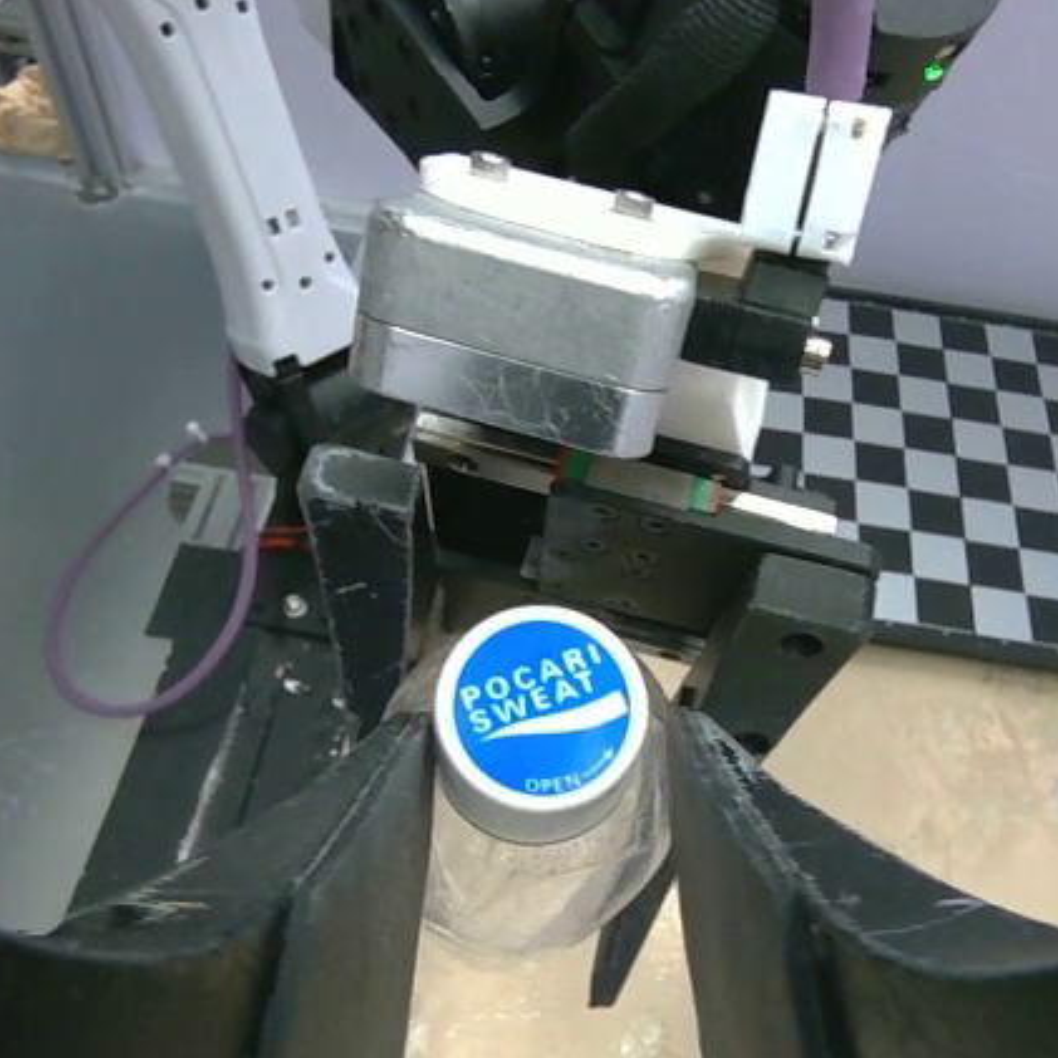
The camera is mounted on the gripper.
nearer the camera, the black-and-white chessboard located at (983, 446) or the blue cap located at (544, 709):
the blue cap
